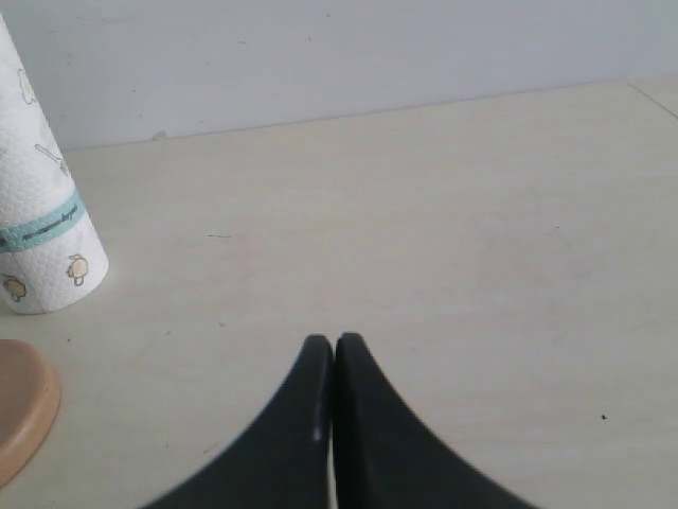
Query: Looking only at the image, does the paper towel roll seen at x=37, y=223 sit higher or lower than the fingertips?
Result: higher
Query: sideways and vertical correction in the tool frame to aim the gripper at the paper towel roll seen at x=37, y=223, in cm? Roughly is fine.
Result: left: 21 centimeters and down: 6 centimeters
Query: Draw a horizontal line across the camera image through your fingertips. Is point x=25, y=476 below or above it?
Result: below
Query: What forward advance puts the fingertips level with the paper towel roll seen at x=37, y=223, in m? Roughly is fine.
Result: 0.26 meters
